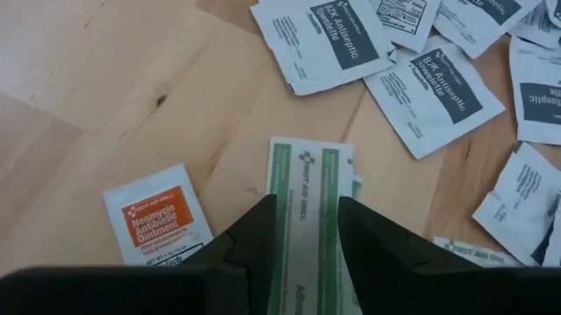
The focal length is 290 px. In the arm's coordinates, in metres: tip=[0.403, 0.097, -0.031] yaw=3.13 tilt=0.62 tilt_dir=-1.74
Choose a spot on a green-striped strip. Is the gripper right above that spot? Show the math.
Green-striped strip: at (305, 210)
Where the gripper would land: (305, 207)
Gap right in the image ≈ 0.000 m
Gap up in the image ≈ -0.001 m
Image right, in the arm's axes = (cos(yaw), sin(yaw)) = (cos(3.13), sin(3.13)) = (-1.000, 0.012)
Image up, in the arm's axes = (-sin(yaw), cos(yaw)) = (-0.012, -1.000)
Move = gap right × image right + gap up × image up = 0.000 × (-1.000, 0.012) + (-0.001) × (-0.012, -1.000) = (0.000, 0.001) m
Goal = tip + move = (0.403, 0.097) + (0.000, 0.001) = (0.403, 0.098) m
Length of the move = √(0.000² + 0.001²) = 0.001 m
Lined up (within 0.02 m)? 0.001 < 0.02, so yes
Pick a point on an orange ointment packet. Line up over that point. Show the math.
Orange ointment packet: at (157, 218)
Where the gripper would land: (305, 207)
Gap right in the image ≈ -0.057 m
Gap up in the image ≈ -0.005 m
Image right, in the arm's axes = (cos(yaw), sin(yaw)) = (cos(3.13), sin(3.13)) = (-1.000, 0.012)
Image up, in the arm's axes = (-sin(yaw), cos(yaw)) = (-0.012, -1.000)
Move = gap right × image right + gap up × image up = -0.057 × (-1.000, 0.012) + (-0.005) × (-0.012, -1.000) = (0.057, 0.004) m
Goal = tip + move = (0.403, 0.097) + (0.057, 0.004) = (0.460, 0.101) m
Length of the move = √(0.057² + 0.004²) = 0.057 m
Already lined up (within 0.02 m)? 0.057 ≥ 0.02, so no
